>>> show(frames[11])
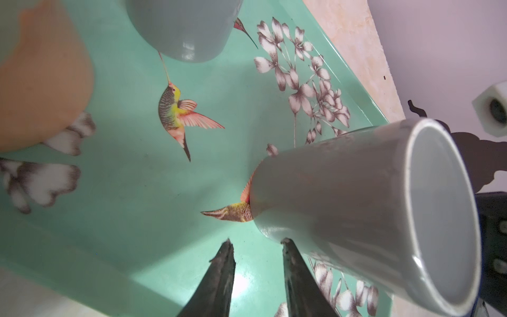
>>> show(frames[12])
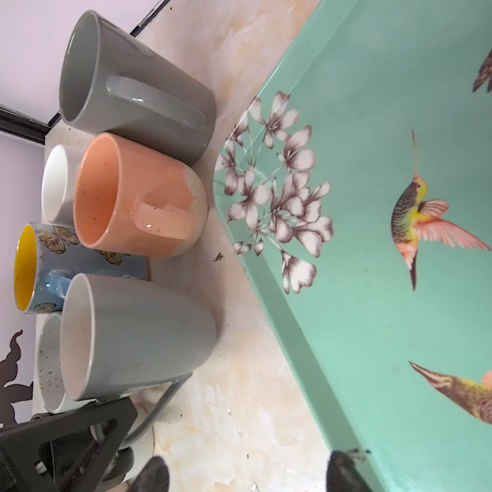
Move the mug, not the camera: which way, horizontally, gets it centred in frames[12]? right
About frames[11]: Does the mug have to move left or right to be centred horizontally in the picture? left
